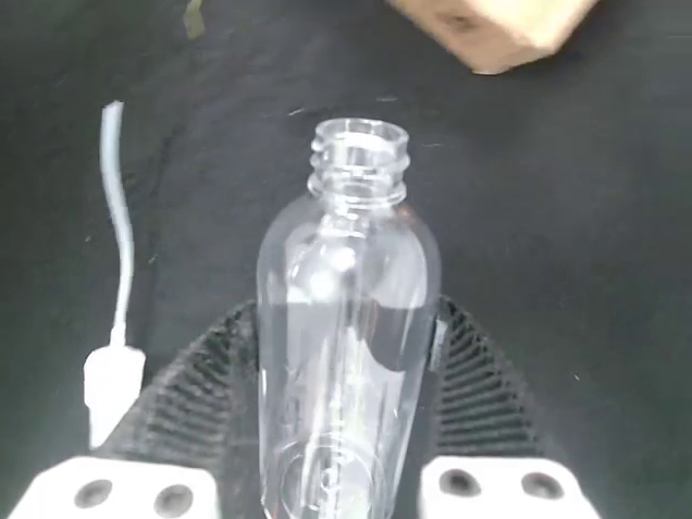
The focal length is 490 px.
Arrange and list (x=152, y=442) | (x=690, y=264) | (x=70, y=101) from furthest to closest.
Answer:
(x=690, y=264)
(x=70, y=101)
(x=152, y=442)

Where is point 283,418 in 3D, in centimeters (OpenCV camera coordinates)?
(-1.6, 4.1, 12.9)

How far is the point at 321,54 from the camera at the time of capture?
0.20m

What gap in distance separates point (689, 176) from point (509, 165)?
82 mm

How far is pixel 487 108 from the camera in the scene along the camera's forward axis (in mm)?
212

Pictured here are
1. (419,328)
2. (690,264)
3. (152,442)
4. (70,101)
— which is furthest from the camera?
(690,264)

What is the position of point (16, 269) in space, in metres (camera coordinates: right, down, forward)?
(-0.144, 0.004, 0.215)

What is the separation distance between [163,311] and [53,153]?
0.08 metres

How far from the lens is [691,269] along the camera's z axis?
0.23 metres

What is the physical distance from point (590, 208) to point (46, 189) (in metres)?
0.24

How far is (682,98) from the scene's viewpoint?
21.6cm

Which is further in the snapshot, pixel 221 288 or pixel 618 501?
pixel 618 501

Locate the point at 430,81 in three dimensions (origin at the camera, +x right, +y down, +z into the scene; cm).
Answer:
(3.6, -7.5, 20.8)

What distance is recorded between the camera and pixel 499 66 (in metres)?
0.19

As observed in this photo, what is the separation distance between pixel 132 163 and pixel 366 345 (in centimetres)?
14.3

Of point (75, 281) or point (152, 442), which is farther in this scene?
point (75, 281)

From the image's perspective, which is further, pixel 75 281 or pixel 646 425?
pixel 646 425

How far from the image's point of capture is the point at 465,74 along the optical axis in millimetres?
209

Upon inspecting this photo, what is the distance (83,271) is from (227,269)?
6.3 centimetres

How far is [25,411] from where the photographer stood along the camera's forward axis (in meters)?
0.23

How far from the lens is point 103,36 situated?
0.647 ft

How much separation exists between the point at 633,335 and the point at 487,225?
0.295 feet

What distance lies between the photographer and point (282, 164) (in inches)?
8.33
